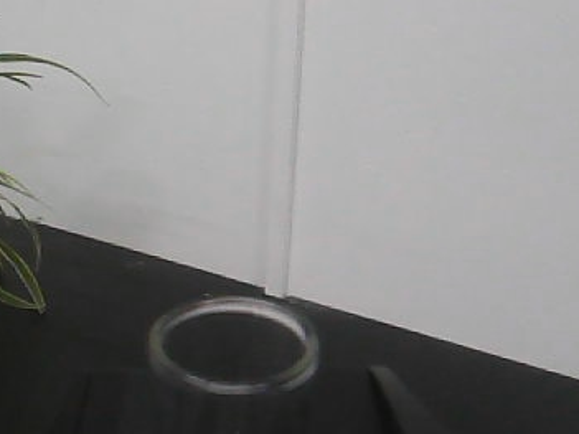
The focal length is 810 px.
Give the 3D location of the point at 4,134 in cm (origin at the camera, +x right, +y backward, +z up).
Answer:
(-41.7, -116.6, 12.1)

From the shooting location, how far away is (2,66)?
1118 millimetres

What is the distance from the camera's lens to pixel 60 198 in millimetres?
1154

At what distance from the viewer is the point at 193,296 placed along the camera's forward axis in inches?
39.42

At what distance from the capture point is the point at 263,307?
105 millimetres

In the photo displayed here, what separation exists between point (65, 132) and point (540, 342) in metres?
0.665

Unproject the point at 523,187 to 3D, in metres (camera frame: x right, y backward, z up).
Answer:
(0.238, -0.856, 0.030)

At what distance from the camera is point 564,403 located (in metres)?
0.844

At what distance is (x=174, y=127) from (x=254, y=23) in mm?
179

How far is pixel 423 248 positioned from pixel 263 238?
0.669ft

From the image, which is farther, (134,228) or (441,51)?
(134,228)

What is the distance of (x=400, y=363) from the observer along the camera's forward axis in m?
0.888

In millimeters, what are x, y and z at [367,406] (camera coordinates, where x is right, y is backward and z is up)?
(10, -103, -24)

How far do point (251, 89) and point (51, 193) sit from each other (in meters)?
0.377

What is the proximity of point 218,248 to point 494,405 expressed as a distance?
39.6cm

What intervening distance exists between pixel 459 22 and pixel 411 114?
10.7 cm

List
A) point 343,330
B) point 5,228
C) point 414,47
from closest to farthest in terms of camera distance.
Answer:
1. point 414,47
2. point 343,330
3. point 5,228

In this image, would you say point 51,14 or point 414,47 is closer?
point 414,47

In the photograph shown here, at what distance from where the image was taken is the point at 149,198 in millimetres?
1081

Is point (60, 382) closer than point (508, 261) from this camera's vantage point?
Yes

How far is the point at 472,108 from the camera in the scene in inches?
33.62

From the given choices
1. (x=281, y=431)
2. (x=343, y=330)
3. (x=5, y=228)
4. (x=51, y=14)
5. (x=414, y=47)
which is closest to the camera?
(x=281, y=431)

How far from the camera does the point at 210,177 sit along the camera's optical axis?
1025 mm
